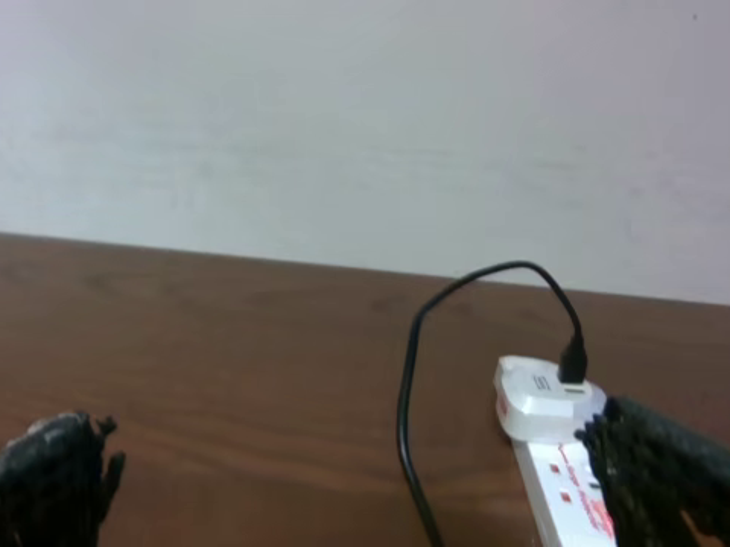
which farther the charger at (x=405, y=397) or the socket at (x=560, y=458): charger
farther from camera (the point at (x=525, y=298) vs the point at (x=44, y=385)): point at (x=525, y=298)
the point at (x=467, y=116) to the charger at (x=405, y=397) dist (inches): 12.9
